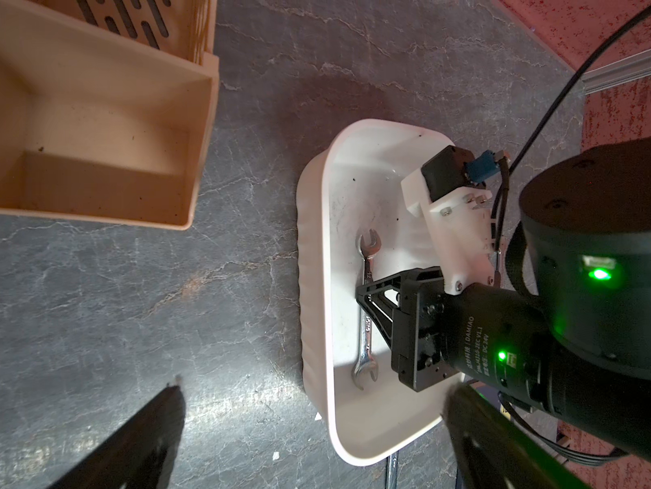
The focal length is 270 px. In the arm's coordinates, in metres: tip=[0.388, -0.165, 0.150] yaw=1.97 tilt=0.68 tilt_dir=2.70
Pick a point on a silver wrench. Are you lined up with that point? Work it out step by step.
Silver wrench: at (365, 364)
Going straight down, the gripper lands at: (223, 305)
Error right in the image: about 0.143 m
Error up in the image: about -0.075 m
Image right, in the arm's axes = (cos(yaw), sin(yaw)) = (cos(1.97), sin(1.97)) = (-0.389, 0.921)
Image up, in the arm's axes = (-sin(yaw), cos(yaw)) = (-0.921, -0.389)
Move = error right * image right + error up * image up = 0.143 * (-0.389, 0.921) + (-0.075) * (-0.921, -0.389) = (0.013, 0.161) m
Target = tip + move = (0.388, -0.165) + (0.013, 0.161) = (0.401, -0.004) m
Distance to move = sqrt(0.013^2 + 0.161^2) = 0.162 m
Lined up (within 0.02 m)? 0.162 >= 0.02, so no
